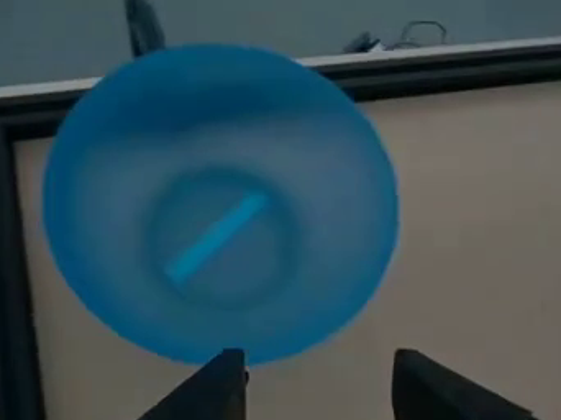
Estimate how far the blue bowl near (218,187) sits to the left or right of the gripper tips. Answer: Left by 49 mm
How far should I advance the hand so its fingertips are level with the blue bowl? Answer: 239 mm
